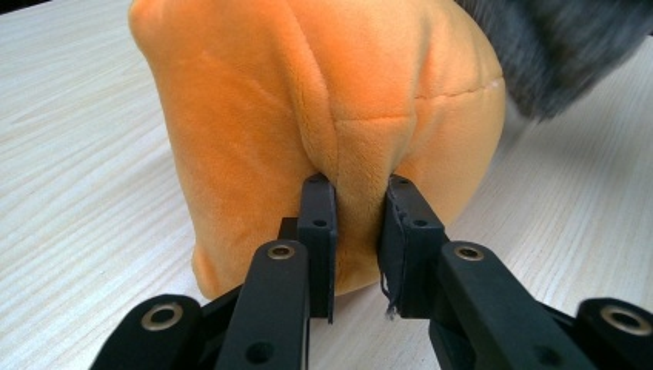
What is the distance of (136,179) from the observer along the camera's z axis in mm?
181

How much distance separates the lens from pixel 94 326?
133 mm

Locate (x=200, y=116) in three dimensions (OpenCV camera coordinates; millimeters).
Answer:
(-35, -19, 93)

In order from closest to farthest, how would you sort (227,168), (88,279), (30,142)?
(227,168), (88,279), (30,142)

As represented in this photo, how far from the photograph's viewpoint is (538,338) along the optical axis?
4.9 centimetres

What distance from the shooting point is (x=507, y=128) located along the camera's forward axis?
216mm

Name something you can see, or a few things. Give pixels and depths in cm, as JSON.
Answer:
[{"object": "orange plush", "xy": [354, 139], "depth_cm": 8.4}]

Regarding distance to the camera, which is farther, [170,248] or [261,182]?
[170,248]

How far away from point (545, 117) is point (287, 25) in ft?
0.47

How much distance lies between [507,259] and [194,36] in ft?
0.51

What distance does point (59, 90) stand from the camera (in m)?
0.23

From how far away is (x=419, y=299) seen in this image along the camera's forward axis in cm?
7.7

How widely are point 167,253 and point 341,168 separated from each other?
0.353 ft

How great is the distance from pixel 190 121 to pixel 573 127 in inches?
9.33

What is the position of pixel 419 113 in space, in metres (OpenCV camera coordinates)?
(0.025, -0.019, 0.090)

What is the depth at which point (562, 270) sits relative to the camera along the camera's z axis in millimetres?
153

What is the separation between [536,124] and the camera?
22.0cm

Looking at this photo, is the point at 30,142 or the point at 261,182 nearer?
the point at 261,182
